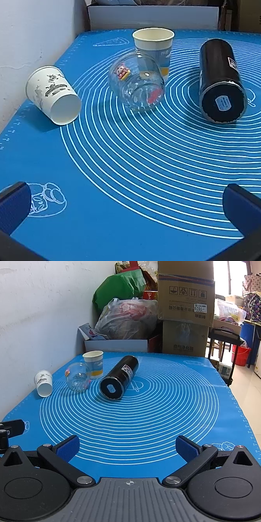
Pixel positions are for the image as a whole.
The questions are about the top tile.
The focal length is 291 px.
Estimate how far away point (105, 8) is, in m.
0.764
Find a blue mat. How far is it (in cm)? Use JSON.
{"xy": [166, 173], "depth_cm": 32.8}
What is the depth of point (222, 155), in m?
0.345
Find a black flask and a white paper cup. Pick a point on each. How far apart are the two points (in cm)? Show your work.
Black flask: pixel (220, 82), depth ≈ 36.5 cm
White paper cup: pixel (52, 94), depth ≈ 39.4 cm
Difference across the image ≈ 22.7 cm
Depth difference = 39.4 - 36.5 = 2.9 cm
Distance = √(difference across the image² + depth difference²) = √(22.7² + 2.9²) = 22.9 cm
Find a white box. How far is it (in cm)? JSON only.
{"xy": [151, 17], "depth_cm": 74.7}
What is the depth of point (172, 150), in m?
0.360
